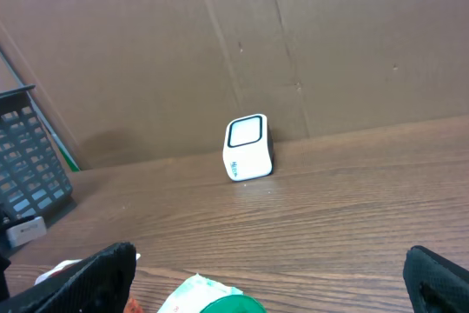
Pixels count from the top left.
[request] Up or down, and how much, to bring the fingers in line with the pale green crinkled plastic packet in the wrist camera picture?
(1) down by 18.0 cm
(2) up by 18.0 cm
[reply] 1
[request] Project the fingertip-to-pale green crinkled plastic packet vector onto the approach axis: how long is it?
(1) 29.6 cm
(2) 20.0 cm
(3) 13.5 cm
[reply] 3
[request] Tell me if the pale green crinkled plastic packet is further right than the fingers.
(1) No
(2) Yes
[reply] 1
